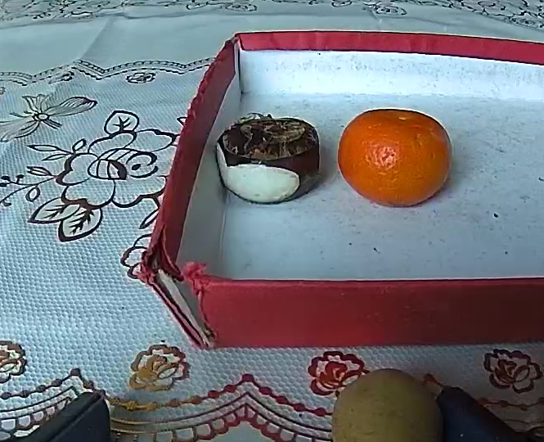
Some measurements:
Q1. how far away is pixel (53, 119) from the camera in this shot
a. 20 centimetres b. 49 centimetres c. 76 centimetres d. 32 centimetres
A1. d

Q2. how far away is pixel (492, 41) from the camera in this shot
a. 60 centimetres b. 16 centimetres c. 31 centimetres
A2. c

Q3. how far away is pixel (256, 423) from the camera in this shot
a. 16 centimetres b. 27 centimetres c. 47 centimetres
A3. a

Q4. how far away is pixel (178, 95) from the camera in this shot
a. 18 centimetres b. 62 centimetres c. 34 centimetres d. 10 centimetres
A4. c

